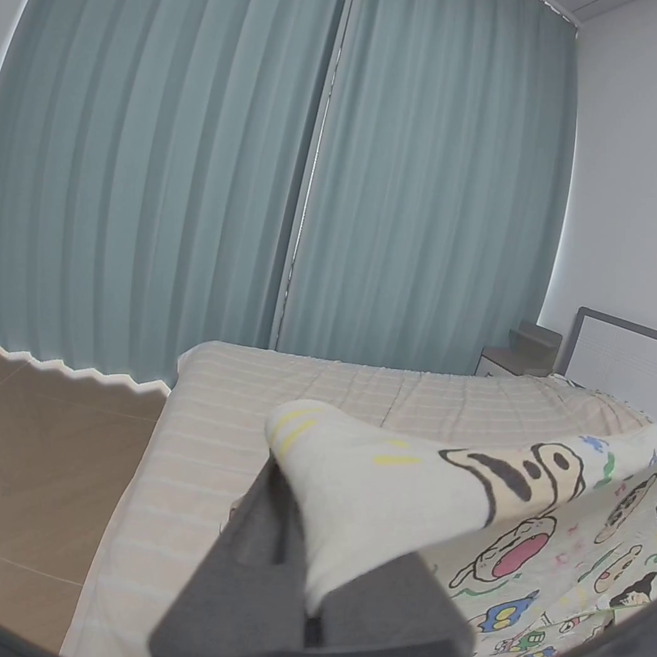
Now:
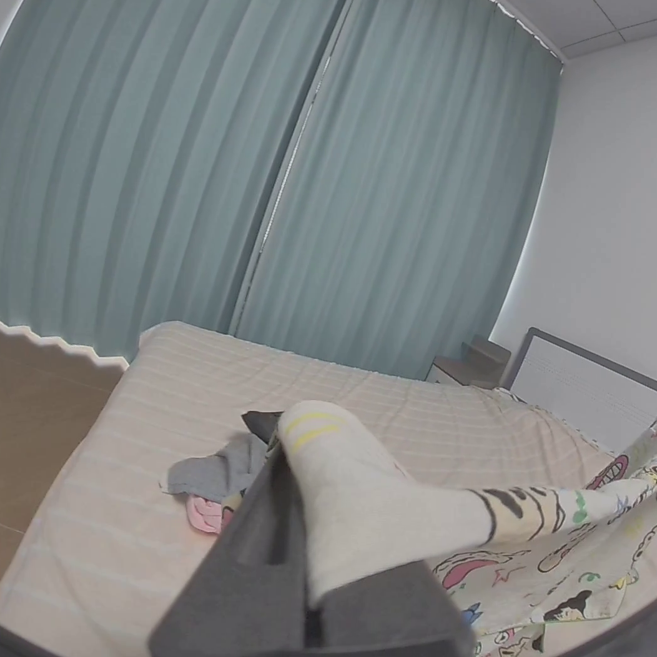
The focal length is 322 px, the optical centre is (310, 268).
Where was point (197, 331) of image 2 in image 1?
[236, 350]
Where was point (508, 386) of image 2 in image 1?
[563, 371]
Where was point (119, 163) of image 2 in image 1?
[136, 183]
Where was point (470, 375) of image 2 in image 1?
[522, 364]
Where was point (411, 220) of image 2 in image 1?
[446, 208]
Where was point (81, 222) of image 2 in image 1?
[104, 249]
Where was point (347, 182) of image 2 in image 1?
[376, 176]
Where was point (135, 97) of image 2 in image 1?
[144, 114]
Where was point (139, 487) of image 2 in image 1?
[199, 540]
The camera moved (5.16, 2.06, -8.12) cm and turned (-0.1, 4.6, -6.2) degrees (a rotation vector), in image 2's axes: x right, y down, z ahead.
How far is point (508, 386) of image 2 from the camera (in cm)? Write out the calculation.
Match in image 1: (563, 371)
Lens distortion: too large to triangulate
Depth ≈ 176.6 cm
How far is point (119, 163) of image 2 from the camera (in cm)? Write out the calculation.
Match in image 1: (136, 183)
Lens distortion: too large to triangulate
Depth ≈ 133.5 cm
